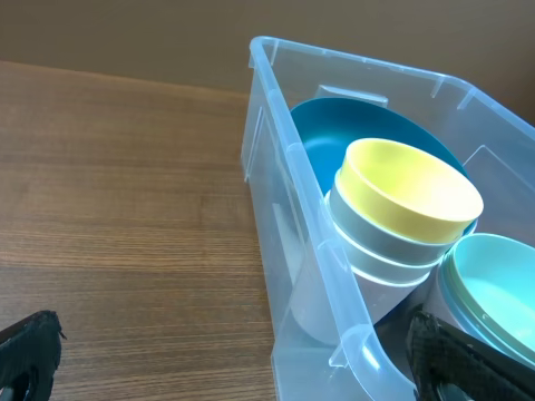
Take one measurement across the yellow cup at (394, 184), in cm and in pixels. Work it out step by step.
Physical size ≈ 7.1 cm
Edge pixels: (344, 159), (470, 222)
Size in the image = √((470 - 344)² + (222 - 159)²) = 141 px
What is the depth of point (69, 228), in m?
0.308
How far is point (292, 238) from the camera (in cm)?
23.6
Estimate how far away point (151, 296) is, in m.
0.273
